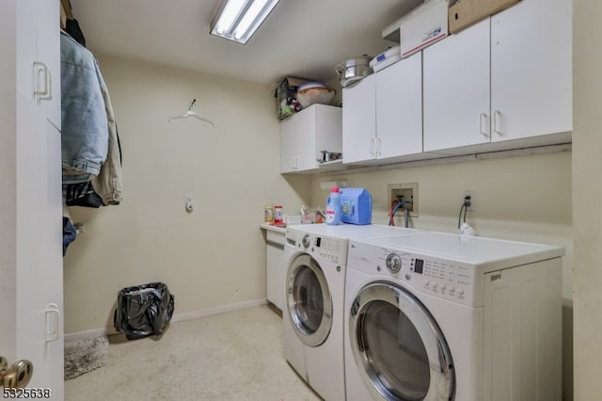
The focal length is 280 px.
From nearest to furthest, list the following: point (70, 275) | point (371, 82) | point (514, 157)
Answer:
point (514, 157) → point (371, 82) → point (70, 275)

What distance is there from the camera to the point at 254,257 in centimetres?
303

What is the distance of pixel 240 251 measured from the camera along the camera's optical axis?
9.73ft

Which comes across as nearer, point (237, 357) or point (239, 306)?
point (237, 357)

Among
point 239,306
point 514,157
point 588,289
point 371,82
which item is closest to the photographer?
point 588,289

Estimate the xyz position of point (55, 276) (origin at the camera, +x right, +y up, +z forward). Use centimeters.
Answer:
(-93, -28, 107)

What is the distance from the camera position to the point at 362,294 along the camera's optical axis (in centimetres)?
132

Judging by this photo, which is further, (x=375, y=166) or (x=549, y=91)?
(x=375, y=166)

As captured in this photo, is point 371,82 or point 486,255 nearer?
point 486,255

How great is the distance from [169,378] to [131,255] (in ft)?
3.74

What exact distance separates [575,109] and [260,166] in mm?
2630

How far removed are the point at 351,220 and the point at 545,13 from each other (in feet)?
4.87

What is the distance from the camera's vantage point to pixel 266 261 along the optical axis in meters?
3.08

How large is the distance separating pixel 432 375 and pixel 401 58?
1666mm

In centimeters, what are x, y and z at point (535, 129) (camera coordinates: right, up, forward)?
(98, 30, 118)

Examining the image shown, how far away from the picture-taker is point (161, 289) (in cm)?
246

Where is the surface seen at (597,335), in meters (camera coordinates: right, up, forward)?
(0.65, -0.29, 0.62)

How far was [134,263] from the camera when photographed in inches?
99.2

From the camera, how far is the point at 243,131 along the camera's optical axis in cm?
295

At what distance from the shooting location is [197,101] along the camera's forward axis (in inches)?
108

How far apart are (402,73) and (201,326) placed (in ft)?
8.46

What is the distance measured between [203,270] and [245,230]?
563 mm

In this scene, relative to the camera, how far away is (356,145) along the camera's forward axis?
2.10 meters
